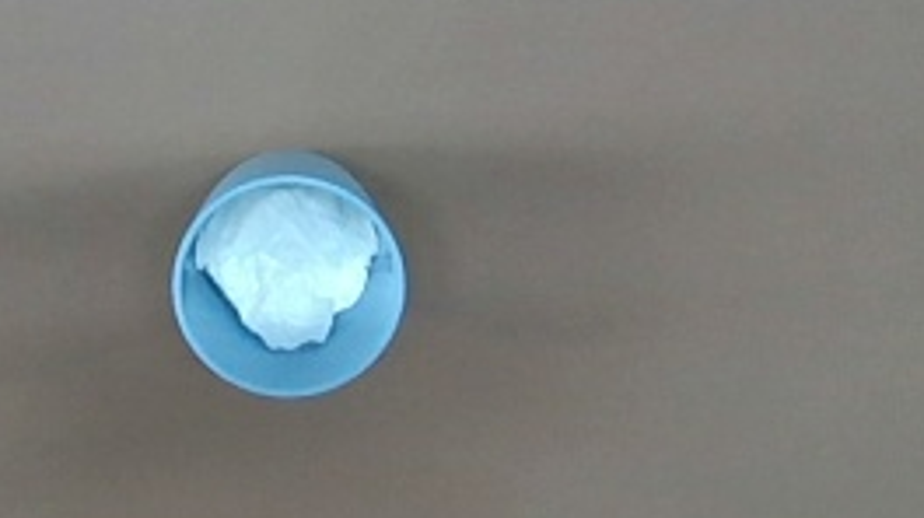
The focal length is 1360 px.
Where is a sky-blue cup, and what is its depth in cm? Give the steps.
Pixel: (309, 369)
Edge pixels: (205, 363), (368, 199)
Size in the image = √((368 − 205)² + (363 − 199)²) = 231 px
Physical size ≈ 8.6 cm
Depth = focal length × physical size ÷ size in the image = 1360 × 8.6 ÷ 231 = 50.6 cm
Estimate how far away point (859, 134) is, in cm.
56.1
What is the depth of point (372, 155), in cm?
56.4
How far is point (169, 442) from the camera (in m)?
0.585
